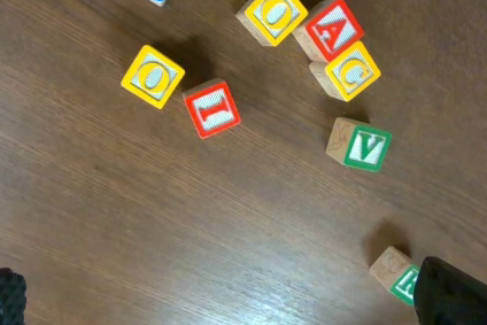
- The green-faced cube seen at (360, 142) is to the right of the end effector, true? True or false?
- True.
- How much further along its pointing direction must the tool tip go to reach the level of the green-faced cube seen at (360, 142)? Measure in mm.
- Roughly 171 millimetres.
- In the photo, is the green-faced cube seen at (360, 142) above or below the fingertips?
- Above.
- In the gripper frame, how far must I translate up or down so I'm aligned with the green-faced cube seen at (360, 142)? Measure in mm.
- Down: 36 millimetres.
